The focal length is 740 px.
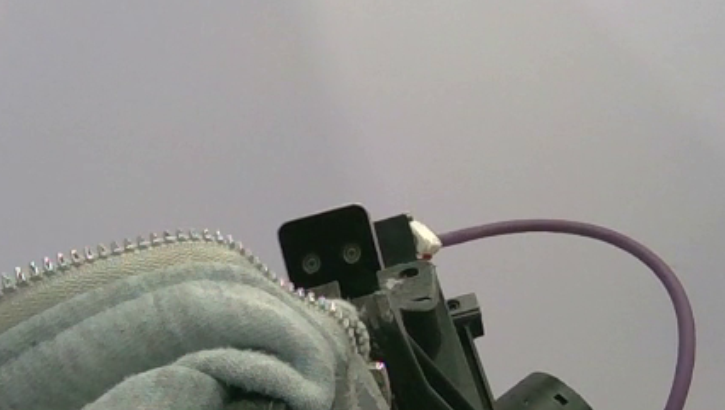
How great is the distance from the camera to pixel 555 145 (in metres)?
0.812

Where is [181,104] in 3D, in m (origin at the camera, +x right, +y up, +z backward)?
(-0.201, 0.110, -0.827)

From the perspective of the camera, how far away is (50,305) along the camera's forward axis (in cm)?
9.7

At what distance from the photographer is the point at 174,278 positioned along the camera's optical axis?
10.3 cm

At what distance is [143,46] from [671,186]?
59.8 centimetres

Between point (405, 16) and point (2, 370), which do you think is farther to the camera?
point (405, 16)

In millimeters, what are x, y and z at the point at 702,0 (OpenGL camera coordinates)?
(368, 219, -829)

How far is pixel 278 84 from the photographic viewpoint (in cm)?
82.7

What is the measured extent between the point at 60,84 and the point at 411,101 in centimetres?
39.3

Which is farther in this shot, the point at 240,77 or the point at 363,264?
the point at 240,77

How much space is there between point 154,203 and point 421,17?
357 millimetres

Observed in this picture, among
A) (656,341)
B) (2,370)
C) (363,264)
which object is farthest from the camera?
(656,341)

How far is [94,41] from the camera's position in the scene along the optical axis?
2.755 ft

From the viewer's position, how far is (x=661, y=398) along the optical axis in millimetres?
779

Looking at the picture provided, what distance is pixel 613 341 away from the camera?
0.785m

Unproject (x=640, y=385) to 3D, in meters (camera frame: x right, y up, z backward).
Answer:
(0.298, -0.193, -0.779)

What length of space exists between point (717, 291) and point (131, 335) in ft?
2.643

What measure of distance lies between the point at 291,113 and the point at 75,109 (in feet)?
0.801

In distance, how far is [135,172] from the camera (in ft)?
2.688

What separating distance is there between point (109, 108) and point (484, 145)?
0.417m

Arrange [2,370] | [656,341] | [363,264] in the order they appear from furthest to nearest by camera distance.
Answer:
[656,341] > [363,264] > [2,370]

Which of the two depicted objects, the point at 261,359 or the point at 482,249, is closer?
the point at 261,359

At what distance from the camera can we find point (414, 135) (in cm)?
81.7
